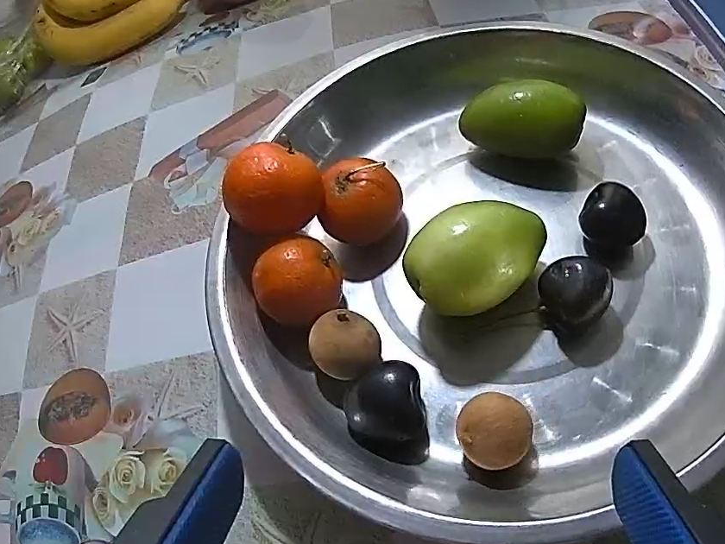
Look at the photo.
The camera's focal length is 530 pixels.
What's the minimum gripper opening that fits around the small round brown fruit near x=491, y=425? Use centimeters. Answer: roughly 2.4 centimeters
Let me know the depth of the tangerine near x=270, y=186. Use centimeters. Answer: Its depth is about 18.7 centimeters.
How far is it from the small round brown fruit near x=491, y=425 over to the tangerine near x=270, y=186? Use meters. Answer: Looks like 0.115 meters.
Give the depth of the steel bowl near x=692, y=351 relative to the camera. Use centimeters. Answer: Estimated at 18.1 centimeters.
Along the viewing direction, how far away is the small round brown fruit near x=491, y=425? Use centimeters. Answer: It's roughly 16.3 centimeters from the lens.
